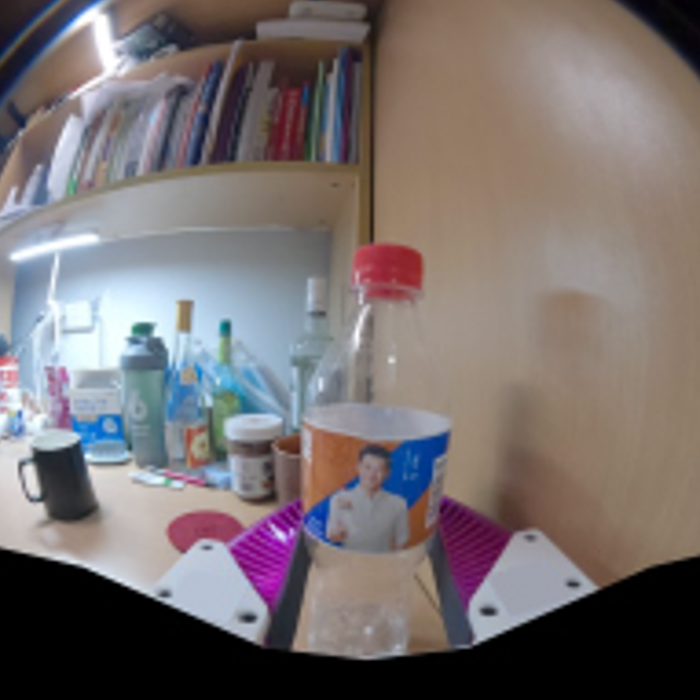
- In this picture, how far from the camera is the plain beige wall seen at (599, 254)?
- It's 9.5 cm away.
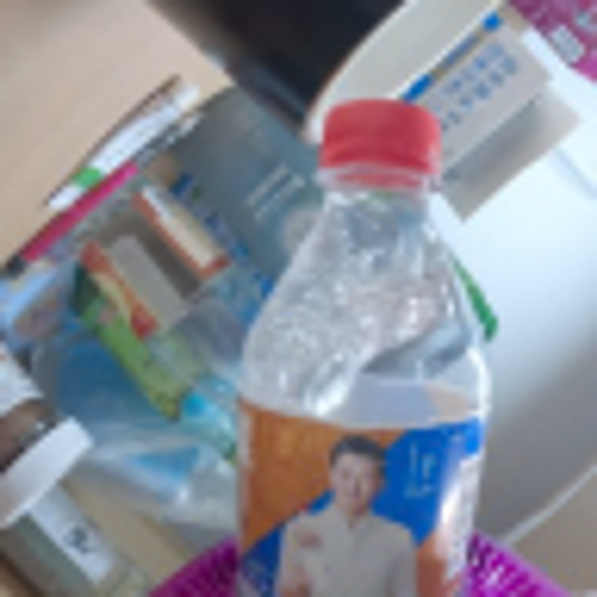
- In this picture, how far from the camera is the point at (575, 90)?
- It's 57.7 cm away.
